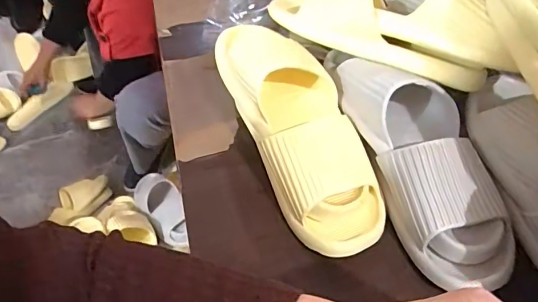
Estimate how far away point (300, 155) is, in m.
0.42
